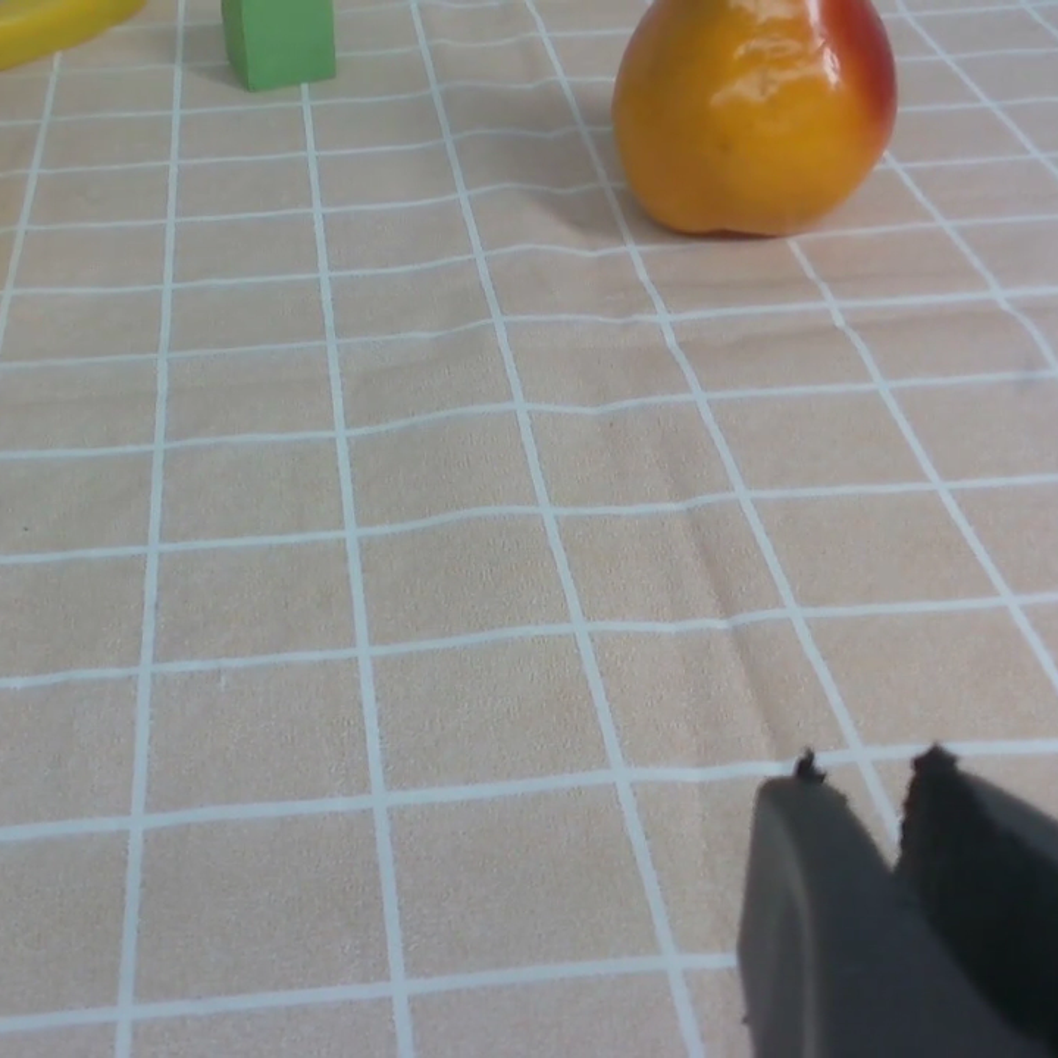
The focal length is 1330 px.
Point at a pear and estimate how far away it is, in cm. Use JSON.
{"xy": [747, 112], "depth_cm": 36.2}
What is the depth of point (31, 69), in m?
0.522
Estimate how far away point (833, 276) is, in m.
0.387
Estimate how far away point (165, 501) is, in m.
0.335
